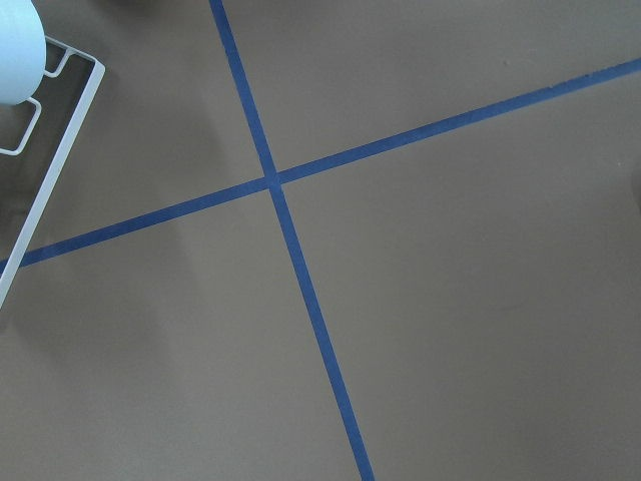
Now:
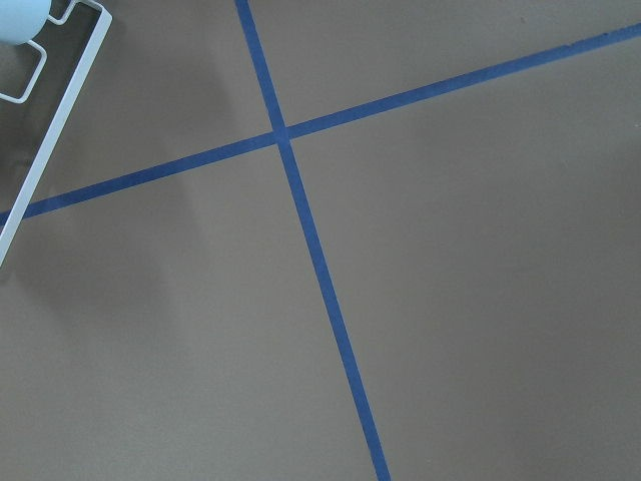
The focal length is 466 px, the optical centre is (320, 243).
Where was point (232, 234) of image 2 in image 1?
[226, 279]
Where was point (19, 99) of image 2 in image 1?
[15, 151]
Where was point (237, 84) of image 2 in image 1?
[229, 131]
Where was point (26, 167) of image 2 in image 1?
[23, 217]
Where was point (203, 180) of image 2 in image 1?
[197, 226]
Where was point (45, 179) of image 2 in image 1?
[41, 228]
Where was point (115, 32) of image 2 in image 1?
[108, 83]
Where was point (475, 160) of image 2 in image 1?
[462, 201]
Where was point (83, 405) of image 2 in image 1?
[81, 450]
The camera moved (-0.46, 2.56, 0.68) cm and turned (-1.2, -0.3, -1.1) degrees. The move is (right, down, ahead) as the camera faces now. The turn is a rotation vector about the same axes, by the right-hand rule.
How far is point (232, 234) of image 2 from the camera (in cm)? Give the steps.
Match in image 1: (226, 279)
Lens distortion: small
Corrected for the turn = (226, 279) rotated by (1.2, 0.3, 1.1) degrees = (228, 267)
Shift in y = 267 − 234 = 33 px
Pixels from centre = 267 − 243 = 24 px
Depth = (focal length × move down − pixels from centre × move ahead) / shift = (466 × 2.56 − 24 × 0.68) / 33 = (1192.96 − 16.32) / 33 = 1176.64 / 33 = 35.7 cm
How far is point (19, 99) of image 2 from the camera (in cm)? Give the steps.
Match in image 1: (15, 151)
Lens distortion: small
Corrected for the turn = (15, 151) rotated by (1.2, 0.3, 1.1) degrees = (19, 135)
Shift in y = 135 − 99 = 36 px
Pixels from centre = 135 − 243 = -108 px
Depth = (focal length × move down − pixels from centre × move ahead) / shift = (466 × 2.56 − (-108) × 0.68) / 36 = (1192.96 − (-73.44)) / 36 = 1266.4 / 36 = 35.2 cm
